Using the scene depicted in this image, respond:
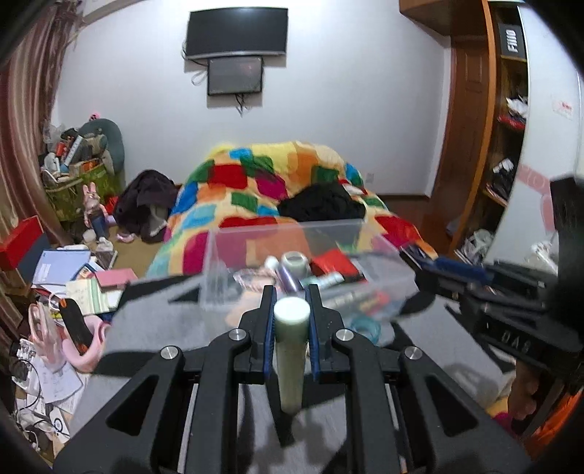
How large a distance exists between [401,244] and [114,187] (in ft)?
6.237

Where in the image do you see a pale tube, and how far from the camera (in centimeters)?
[291, 350], 10.0 centimeters

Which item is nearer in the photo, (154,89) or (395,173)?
(154,89)

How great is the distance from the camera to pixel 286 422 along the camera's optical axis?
0.150 m

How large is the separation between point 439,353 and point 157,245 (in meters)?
0.953

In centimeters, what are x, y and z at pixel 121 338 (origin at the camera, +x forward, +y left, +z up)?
(19.9, 21.5, -13.0)

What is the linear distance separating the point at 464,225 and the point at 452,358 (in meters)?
1.381

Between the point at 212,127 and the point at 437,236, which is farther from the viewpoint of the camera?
the point at 437,236

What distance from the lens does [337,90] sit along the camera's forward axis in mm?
1515

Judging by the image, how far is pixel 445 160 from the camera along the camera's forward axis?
1867mm

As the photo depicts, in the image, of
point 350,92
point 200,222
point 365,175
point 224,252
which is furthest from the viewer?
point 365,175

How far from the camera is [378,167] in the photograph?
6.582 ft

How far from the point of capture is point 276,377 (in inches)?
7.71

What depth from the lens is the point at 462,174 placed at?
5.505ft

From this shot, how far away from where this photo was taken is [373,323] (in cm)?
24.6

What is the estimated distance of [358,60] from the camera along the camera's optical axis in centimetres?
137.9

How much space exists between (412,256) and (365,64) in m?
1.983

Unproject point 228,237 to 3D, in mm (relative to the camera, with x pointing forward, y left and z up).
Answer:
(327, 96, -4)
